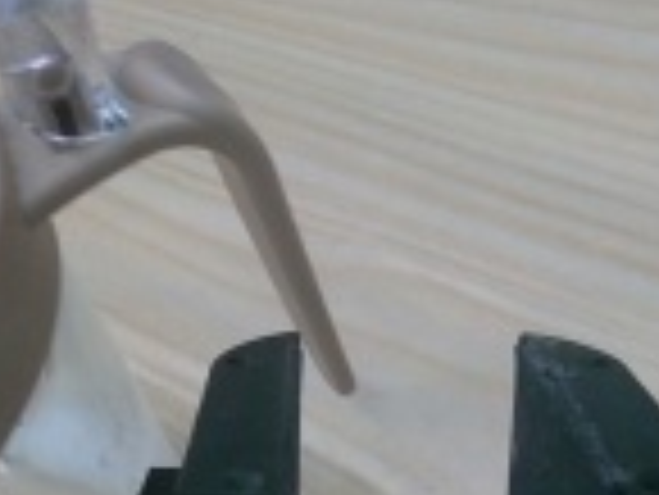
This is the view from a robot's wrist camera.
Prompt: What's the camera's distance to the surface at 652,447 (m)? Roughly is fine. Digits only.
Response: 0.08

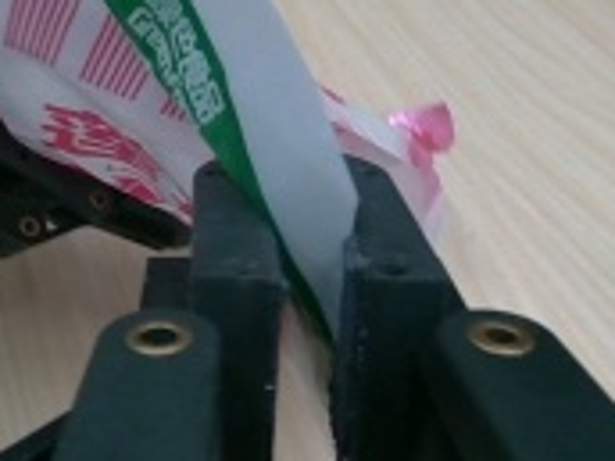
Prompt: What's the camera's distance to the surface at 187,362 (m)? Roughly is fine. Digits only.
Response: 0.07

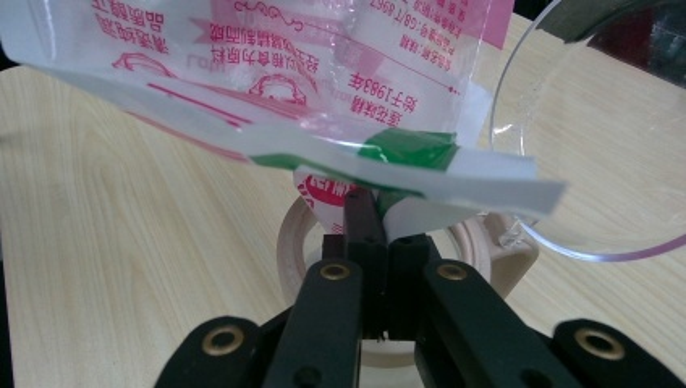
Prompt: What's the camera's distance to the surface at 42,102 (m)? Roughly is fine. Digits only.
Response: 0.33

